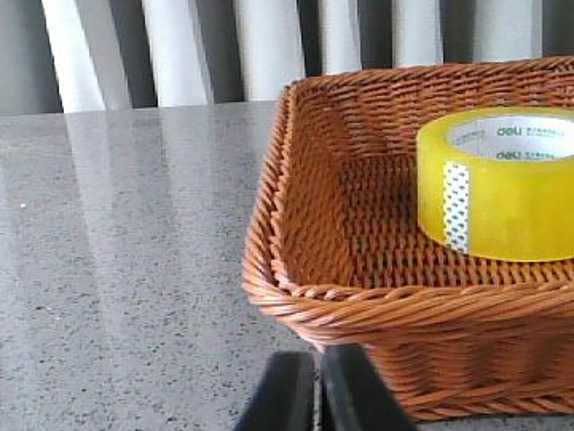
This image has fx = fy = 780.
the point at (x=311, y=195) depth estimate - 41.9cm
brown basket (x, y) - (x=348, y=294)
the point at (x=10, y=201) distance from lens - 58.3cm
